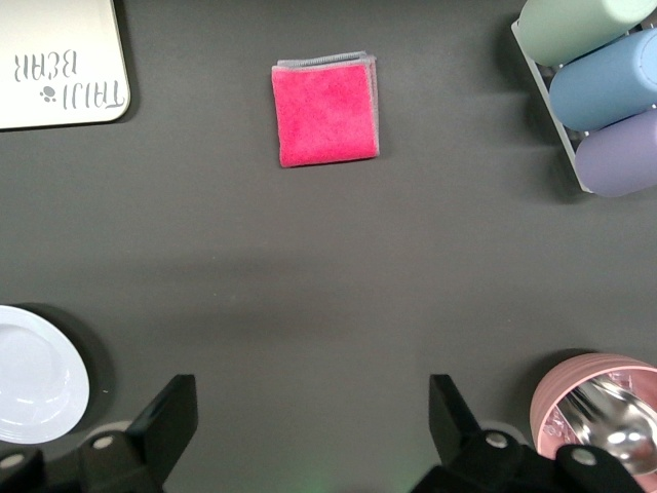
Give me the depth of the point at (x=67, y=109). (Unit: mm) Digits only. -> 495
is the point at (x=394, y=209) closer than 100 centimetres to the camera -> yes
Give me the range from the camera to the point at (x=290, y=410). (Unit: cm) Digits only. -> 59.1
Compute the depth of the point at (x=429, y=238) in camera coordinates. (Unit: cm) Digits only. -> 51.9
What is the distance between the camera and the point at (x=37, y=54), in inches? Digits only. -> 18.9
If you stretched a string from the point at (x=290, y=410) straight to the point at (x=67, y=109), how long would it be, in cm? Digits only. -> 50.6
